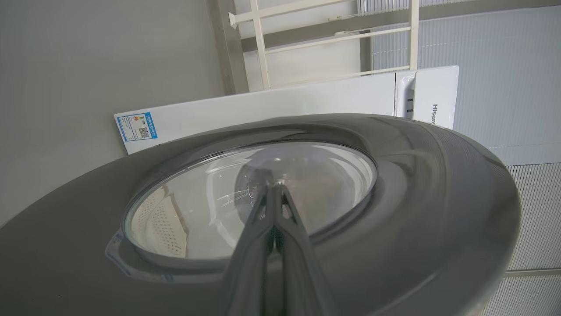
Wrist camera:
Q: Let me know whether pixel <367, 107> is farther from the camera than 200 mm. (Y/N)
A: Y.
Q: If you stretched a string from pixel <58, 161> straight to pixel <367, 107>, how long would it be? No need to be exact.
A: Approx. 617 mm.
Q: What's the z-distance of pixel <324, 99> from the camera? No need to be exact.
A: Approx. 416 mm.
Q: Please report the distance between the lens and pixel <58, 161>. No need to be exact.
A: Approx. 407 mm.
